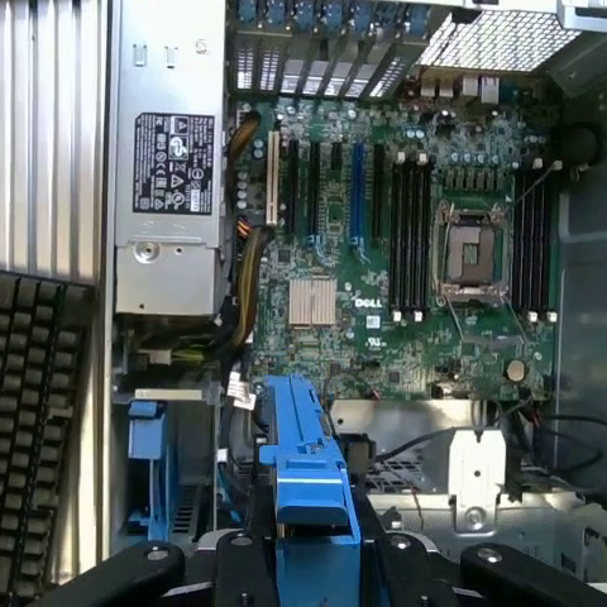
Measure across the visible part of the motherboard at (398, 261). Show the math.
Real span ≈ 28.9 cm
Opposite edges: (398, 101), (398, 398)
Span in pixels = 398 - 101 = 297 px
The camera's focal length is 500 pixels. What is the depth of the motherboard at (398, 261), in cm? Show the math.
Depth = focal length * real span / span in pixels = 500 * 28.9 / 297 = 48.7 cm
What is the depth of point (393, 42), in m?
0.37
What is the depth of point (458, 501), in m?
0.41
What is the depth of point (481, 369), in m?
0.49
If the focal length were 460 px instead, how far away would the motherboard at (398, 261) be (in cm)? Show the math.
Depth = focal length * real span / span in pixels = 460 * 28.9 / 297 = 44.8 cm
